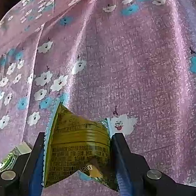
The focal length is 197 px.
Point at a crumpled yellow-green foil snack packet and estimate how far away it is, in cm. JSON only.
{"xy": [77, 149], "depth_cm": 10.1}
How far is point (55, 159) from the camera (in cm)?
10.0
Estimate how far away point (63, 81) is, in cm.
23.4
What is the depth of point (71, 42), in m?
0.266
